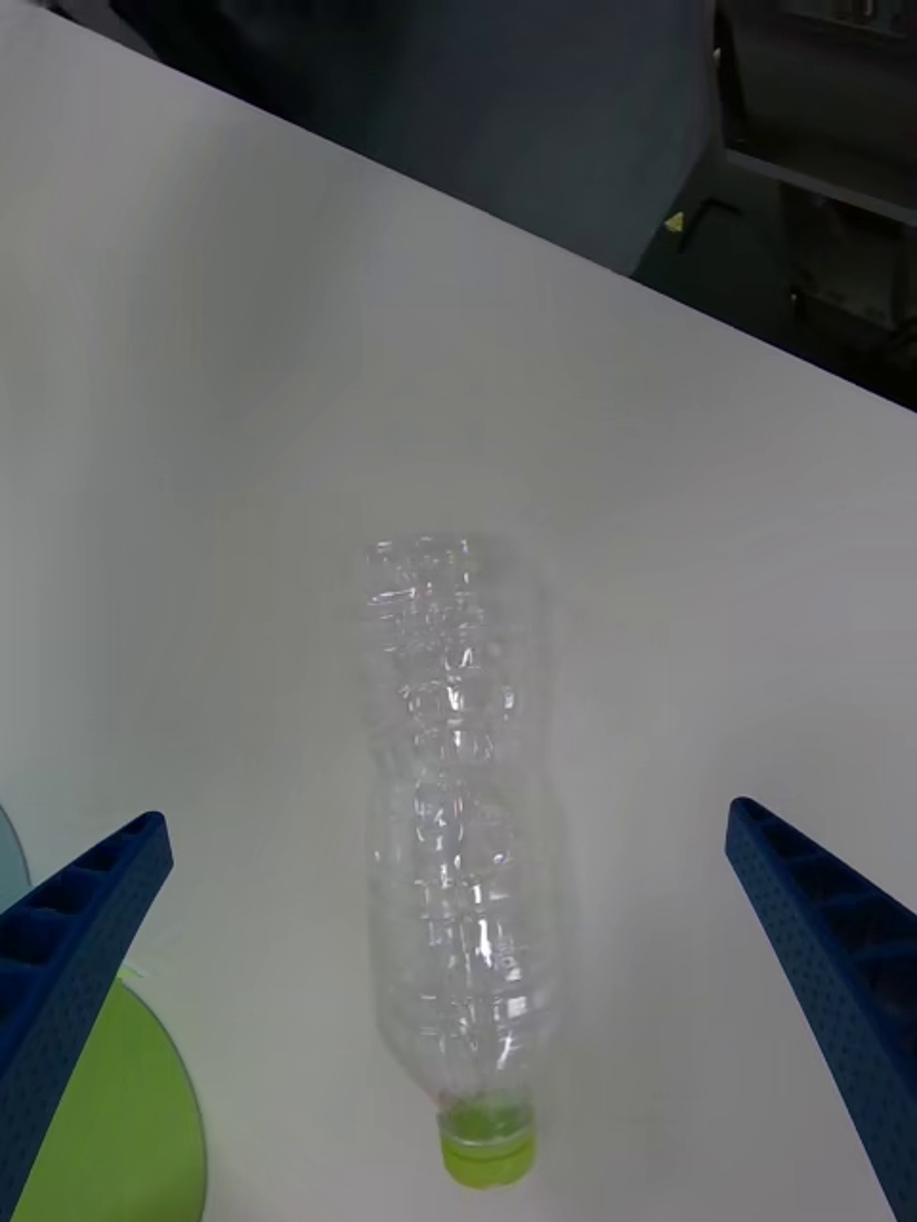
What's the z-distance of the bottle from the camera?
28.3 centimeters
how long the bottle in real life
21.2 centimeters
